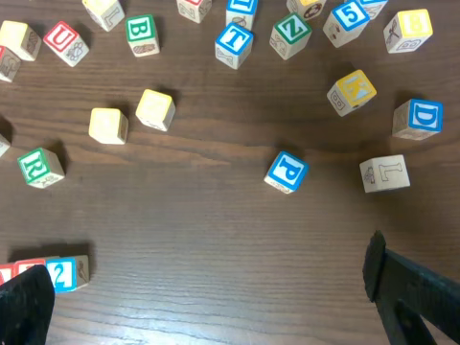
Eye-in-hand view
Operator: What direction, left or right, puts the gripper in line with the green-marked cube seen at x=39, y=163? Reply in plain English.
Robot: For alignment with the green-marked cube seen at x=39, y=163, the direction of travel is left.
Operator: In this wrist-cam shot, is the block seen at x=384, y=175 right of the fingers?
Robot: yes
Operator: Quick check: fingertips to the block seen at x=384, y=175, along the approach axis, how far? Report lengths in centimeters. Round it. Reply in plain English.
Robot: The block seen at x=384, y=175 lies ahead of the gripper tips, along the gripper axis, by 19 cm.
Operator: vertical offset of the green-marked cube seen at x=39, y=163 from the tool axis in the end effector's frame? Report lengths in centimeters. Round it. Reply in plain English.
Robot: For the arm to point straight at the green-marked cube seen at x=39, y=163, its up/down shift in the gripper's own frame is 5 cm down.
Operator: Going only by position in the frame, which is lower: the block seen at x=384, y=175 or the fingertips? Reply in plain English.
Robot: The fingertips are lower in the frame.
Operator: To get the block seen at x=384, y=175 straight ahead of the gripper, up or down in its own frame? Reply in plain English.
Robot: To aim directly at the block seen at x=384, y=175, the end effector must shift, in its own frame, down.
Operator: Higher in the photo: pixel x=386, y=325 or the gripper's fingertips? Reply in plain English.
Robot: In the photo, the gripper's fingertips appear higher than pixel x=386, y=325.
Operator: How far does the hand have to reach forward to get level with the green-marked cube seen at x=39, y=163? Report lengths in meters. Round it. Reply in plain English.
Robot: For the fingertips to be even with the green-marked cube seen at x=39, y=163, the arm must advance 0.21 m.
